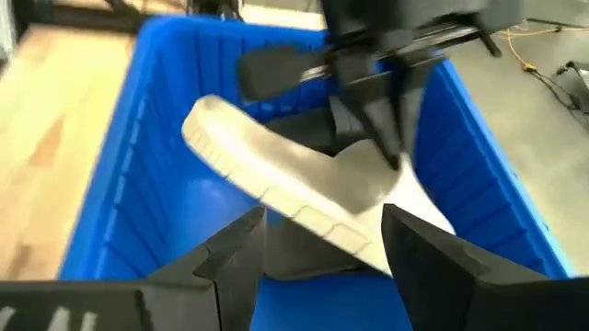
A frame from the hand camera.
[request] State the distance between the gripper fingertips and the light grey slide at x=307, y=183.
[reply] 0.139 m
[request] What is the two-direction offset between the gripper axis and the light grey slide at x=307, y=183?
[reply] left: 0.005 m, down: 0.045 m
